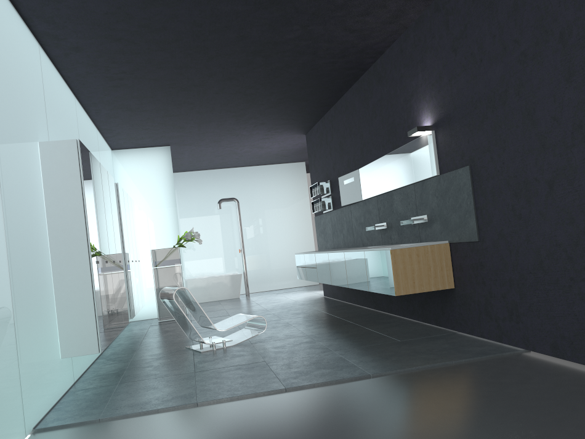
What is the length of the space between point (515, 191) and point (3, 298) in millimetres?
4403

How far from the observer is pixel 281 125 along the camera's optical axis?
37.9ft

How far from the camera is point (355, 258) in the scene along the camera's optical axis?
755 centimetres

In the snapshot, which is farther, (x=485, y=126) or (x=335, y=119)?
(x=335, y=119)

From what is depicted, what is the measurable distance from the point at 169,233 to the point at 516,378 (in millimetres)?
9046

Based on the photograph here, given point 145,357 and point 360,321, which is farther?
point 360,321

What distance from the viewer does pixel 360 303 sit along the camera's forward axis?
9.98 m

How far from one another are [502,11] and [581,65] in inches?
46.8

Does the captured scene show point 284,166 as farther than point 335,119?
Yes

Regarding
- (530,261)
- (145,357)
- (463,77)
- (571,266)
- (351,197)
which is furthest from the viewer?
(351,197)

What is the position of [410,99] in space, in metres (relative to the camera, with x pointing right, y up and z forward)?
(1.52, 1.54, 7.08)

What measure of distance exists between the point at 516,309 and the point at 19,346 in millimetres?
4392

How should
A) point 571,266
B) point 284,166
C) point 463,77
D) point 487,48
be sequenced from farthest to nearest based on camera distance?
point 284,166 → point 463,77 → point 487,48 → point 571,266

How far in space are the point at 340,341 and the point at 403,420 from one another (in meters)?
3.02

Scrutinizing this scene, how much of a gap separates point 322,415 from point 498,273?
256 cm

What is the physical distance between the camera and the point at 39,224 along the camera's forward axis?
523 cm

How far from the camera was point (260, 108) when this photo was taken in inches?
394

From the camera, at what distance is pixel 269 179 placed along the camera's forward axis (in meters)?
16.5

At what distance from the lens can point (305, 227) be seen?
54.5ft

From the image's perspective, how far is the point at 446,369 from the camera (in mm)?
4819

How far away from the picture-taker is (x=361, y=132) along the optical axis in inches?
356

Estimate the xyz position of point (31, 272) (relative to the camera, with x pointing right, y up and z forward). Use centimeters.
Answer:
(-230, -46, 478)

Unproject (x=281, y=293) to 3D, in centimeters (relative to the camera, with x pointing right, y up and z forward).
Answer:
(-32, -203, 1502)
